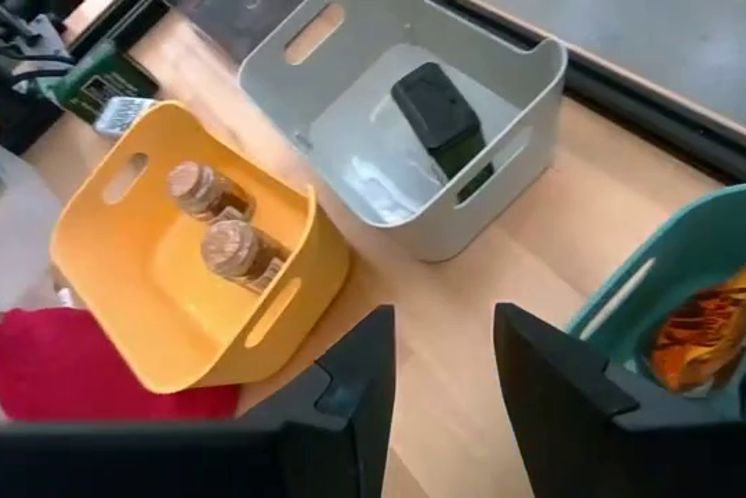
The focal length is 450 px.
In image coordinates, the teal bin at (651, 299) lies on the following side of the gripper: right.
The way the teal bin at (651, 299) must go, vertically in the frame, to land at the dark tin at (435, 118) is up.
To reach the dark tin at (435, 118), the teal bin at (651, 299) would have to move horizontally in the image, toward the left.
